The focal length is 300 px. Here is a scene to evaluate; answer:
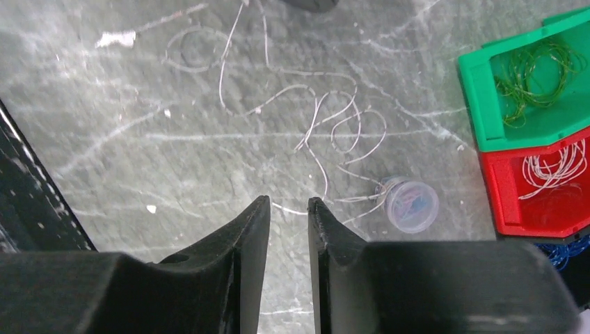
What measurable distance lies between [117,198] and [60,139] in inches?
3.16

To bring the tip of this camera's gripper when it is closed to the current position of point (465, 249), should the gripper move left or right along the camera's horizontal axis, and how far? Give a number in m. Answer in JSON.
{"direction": "right", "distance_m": 0.024}

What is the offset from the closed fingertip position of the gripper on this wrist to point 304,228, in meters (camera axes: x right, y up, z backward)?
(0.011, -0.059, -0.225)

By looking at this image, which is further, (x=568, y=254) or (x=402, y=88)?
(x=568, y=254)

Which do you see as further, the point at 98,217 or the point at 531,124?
the point at 531,124

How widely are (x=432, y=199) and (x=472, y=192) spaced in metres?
0.12

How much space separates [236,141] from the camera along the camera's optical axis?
1.107ft

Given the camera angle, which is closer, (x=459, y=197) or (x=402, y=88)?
(x=402, y=88)

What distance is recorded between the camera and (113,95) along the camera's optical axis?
0.30 m

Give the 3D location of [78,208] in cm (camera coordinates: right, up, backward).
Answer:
(-23.6, -4.6, -31.8)

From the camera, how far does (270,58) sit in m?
0.33

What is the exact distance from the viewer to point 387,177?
384 millimetres

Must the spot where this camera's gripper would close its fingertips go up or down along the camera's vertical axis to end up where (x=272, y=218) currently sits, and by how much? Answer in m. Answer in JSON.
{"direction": "down", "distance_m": 0.044}

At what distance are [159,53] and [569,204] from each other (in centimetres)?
53.3

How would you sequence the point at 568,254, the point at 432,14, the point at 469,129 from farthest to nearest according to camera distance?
1. the point at 568,254
2. the point at 469,129
3. the point at 432,14

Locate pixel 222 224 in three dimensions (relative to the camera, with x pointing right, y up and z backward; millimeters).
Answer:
(-91, -69, -353)

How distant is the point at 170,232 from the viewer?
34.3 cm

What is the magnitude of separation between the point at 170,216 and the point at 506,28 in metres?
0.47

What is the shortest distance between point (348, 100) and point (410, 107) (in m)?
0.08

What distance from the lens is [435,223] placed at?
41.2cm

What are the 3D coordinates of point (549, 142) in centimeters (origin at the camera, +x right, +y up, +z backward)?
(27.3, 2.5, -32.6)

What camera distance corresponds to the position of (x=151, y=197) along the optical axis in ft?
1.09

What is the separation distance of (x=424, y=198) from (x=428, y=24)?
0.20 metres

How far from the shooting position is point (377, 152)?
0.37 meters

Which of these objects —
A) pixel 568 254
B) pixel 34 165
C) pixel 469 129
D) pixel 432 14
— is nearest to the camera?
pixel 34 165

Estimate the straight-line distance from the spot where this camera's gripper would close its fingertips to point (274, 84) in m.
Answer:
0.21

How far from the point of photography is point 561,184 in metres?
0.43
